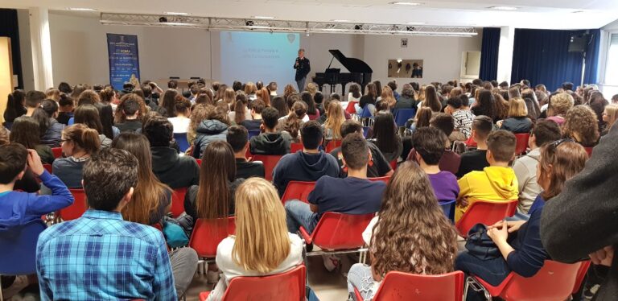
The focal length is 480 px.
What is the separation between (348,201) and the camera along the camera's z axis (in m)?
3.12

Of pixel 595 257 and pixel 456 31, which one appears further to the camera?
pixel 456 31

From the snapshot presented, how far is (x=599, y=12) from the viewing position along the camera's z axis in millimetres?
12336

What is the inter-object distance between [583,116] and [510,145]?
1788 mm

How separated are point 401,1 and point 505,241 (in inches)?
306

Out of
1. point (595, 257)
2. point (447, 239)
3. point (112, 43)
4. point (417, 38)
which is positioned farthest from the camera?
point (417, 38)

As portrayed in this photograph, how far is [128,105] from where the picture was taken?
593cm

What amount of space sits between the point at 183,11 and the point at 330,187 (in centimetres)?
974

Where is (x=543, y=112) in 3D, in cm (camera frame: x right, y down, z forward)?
(408, -66, 827)

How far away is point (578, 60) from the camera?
16281 mm

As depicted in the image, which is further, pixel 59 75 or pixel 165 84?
pixel 165 84

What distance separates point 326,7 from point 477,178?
8805mm

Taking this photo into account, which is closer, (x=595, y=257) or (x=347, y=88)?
(x=595, y=257)

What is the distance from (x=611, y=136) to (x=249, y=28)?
13.8 m

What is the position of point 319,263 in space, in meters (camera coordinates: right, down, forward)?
(0.09, 0.97, 4.09)

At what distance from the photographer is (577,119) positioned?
4883 millimetres

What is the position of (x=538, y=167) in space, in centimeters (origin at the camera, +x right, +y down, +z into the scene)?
(129, 10, 266)

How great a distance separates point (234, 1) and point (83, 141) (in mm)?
7171

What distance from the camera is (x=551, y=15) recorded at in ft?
42.6

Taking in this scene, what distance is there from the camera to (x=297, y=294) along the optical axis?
2.27 metres

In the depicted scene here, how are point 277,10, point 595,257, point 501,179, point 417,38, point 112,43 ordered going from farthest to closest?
point 417,38 → point 112,43 → point 277,10 → point 501,179 → point 595,257

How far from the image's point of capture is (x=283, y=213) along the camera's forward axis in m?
2.28

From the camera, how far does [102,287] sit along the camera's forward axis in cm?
179
